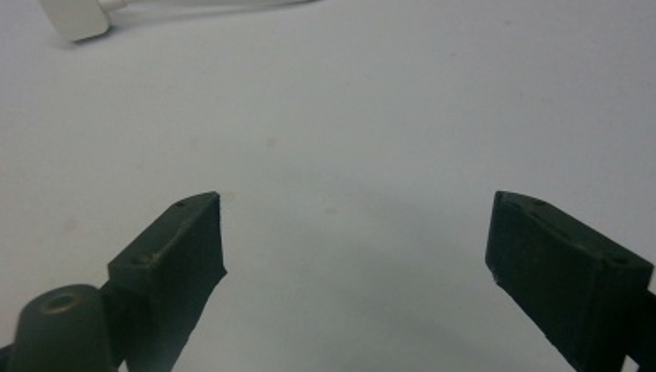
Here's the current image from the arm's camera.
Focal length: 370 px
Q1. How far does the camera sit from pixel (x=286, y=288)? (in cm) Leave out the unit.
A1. 18

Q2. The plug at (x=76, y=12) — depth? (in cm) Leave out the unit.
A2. 26

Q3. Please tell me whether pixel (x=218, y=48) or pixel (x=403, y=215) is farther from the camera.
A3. pixel (x=218, y=48)

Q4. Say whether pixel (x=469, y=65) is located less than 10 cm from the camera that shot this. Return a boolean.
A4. False

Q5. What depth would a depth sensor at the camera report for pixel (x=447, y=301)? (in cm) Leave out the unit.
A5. 17

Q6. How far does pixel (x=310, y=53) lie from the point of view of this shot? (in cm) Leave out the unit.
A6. 26

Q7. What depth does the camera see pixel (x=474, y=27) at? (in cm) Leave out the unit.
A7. 26

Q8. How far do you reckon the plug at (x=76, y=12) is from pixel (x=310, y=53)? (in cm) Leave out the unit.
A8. 17

